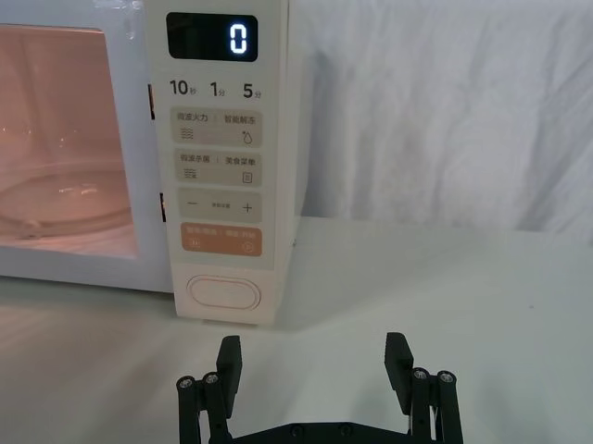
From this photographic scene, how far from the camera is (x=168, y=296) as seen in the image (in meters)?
0.34

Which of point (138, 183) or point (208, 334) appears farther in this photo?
point (208, 334)

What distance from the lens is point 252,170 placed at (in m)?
0.24

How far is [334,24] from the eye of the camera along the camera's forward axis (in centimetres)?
49.6

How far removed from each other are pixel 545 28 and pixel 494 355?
1.427ft

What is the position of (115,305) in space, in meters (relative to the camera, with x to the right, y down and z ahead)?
(-0.160, 0.072, 0.321)

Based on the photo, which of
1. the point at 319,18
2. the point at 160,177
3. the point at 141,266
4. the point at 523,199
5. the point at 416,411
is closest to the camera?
the point at 416,411

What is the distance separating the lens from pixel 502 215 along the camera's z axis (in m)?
0.58

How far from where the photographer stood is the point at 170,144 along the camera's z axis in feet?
0.77

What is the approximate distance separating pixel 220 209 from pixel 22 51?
0.43 meters

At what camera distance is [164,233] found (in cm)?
26.7

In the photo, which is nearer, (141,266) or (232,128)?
(232,128)

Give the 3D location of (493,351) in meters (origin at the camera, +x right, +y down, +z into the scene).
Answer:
(0.162, 0.104, 0.297)

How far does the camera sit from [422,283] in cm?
38.1

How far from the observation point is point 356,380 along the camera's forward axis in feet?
0.87

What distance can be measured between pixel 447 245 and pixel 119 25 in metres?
0.41

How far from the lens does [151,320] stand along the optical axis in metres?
0.31

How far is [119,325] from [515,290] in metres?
0.38

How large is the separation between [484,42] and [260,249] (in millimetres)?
442

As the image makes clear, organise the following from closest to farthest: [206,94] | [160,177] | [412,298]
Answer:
[206,94]
[160,177]
[412,298]

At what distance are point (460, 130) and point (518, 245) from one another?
184 millimetres

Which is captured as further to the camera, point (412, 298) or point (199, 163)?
point (412, 298)

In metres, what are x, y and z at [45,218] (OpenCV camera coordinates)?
(-0.246, -0.006, 0.355)
